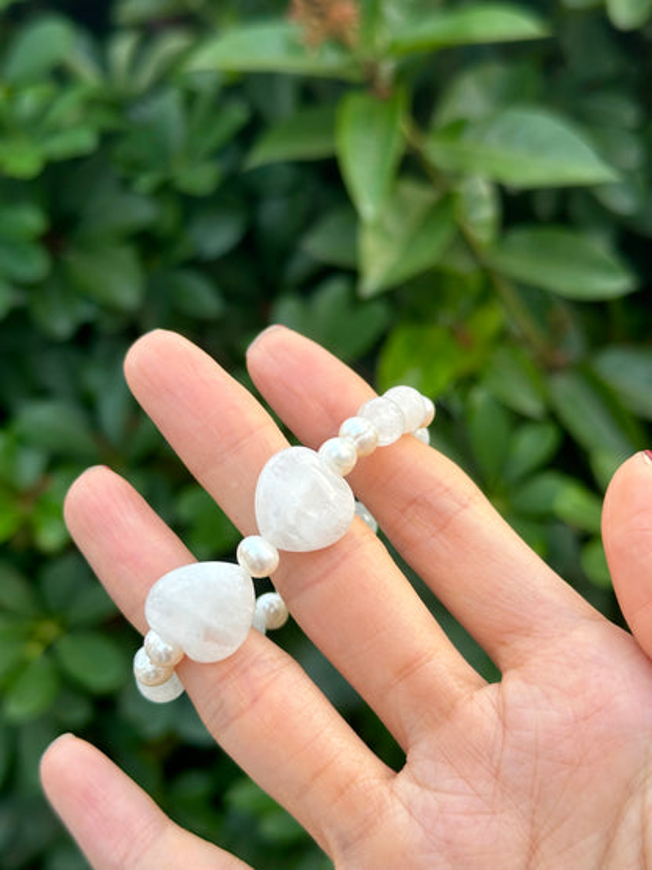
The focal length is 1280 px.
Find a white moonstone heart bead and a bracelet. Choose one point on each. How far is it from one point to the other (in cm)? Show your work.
White moonstone heart bead: at (202, 609), depth ≈ 20.5 cm
Bracelet: at (284, 525), depth ≈ 20.8 cm
Gap in the image plane ≈ 1.8 cm
Depth gap = 20.8 - 20.5 = 0.3 cm
Distance = sqrt(gap in the image plane^2 + depth gap^2) = sqrt(1.8^2 + 0.3^2) = 1.8 cm
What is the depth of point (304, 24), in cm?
24.4
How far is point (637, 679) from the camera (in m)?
0.193
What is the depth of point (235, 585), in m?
0.211
